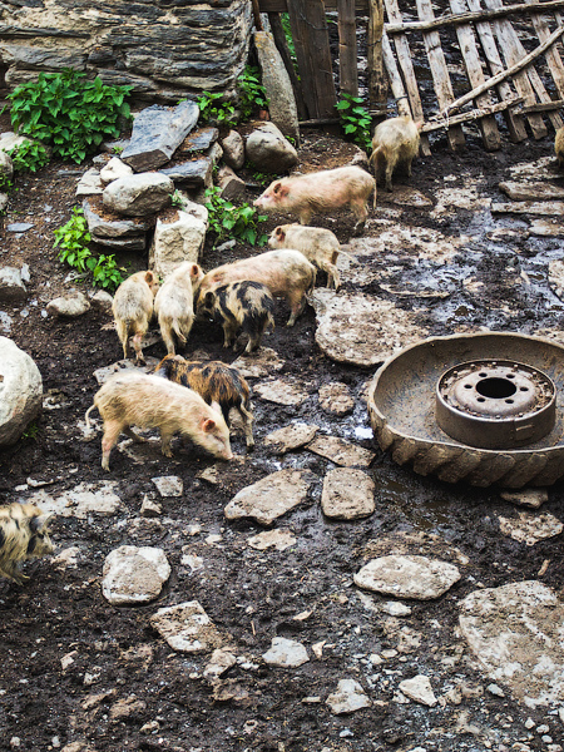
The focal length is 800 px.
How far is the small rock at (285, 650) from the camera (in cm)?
401.6
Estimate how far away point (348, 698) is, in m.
3.768
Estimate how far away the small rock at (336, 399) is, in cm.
595.3
